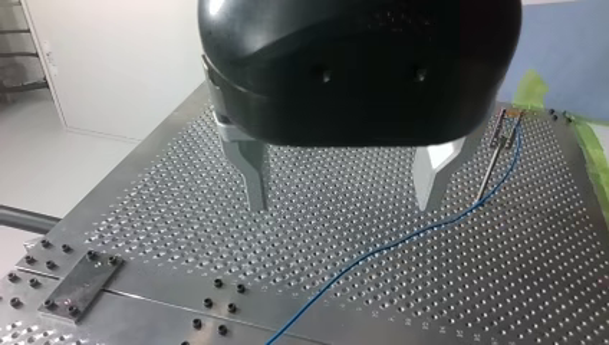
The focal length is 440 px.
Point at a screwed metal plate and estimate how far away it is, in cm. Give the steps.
Position in the image: (76, 288)
Opposite edges: (57, 315), (108, 255)
Size in the image = √((108 − 57)² + (315 − 255)²) = 79 px
True size ≈ 9.2 cm
Distance from the camera = focal length × true size / size in the image = 440 × 9.2 / 79 = 51.2 cm
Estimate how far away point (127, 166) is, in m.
0.731
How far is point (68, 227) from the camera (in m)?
0.609
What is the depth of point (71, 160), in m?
1.947
